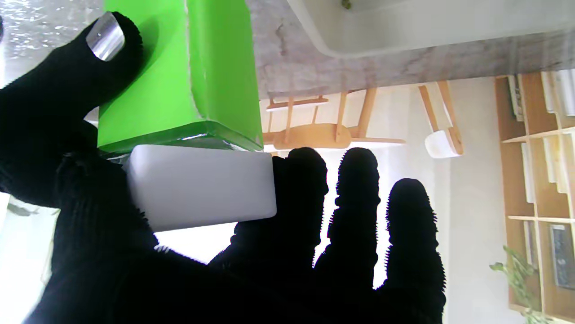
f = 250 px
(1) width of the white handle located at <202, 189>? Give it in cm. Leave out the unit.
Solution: 2.6
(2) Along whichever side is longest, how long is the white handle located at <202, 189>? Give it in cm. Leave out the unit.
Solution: 4.9
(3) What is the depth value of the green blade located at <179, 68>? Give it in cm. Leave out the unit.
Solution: 9.6
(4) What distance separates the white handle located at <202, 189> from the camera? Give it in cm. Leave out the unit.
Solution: 8.2
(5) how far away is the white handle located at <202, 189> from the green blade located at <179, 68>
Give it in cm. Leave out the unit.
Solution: 5.0
